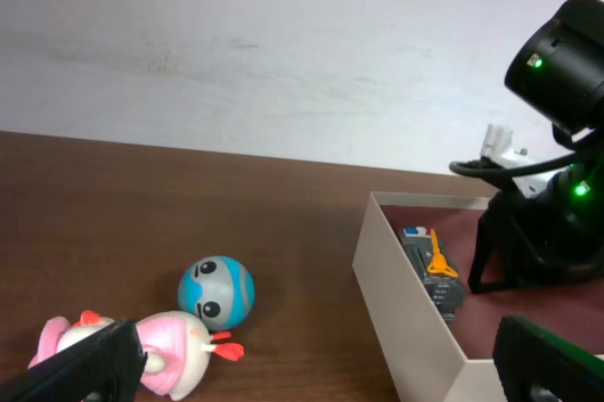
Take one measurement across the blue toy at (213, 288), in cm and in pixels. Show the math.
Actual span ~ 5.5 cm
Edge pixels: (188, 270), (247, 312)
Span in pixels = sqrt((247 - 188)**2 + (312 - 270)**2) = 72 px
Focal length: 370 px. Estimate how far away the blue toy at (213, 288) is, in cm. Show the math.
Distance from the camera = focal length * actual span / span in pixels = 370 * 5.5 / 72 = 28.3 cm
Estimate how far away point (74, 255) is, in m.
0.351
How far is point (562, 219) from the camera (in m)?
0.255
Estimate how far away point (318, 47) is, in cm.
54.5
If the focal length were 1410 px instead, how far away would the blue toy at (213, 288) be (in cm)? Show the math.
Distance from the camera = focal length * actual span / span in pixels = 1410 * 5.5 / 72 = 107.7 cm
